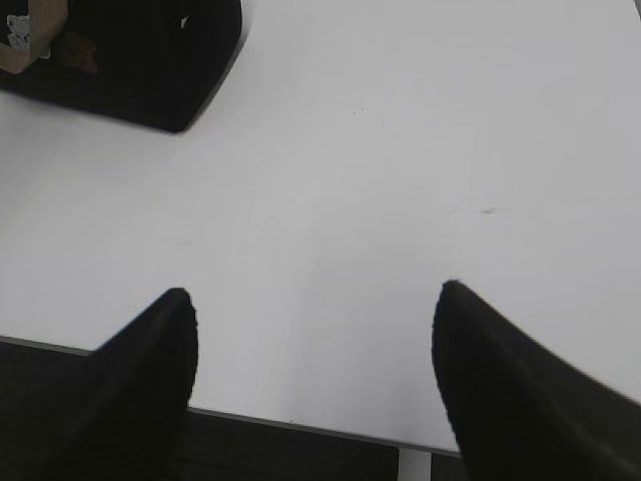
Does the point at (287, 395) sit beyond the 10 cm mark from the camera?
yes
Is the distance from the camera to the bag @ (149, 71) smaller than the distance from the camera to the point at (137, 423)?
no
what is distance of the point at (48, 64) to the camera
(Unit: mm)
Roughly 410 mm.
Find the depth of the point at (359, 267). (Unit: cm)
Roughly 36.7 cm from the viewpoint.
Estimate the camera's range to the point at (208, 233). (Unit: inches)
Depth: 14.9 in.
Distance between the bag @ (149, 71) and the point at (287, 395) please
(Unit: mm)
Roughly 274 mm.
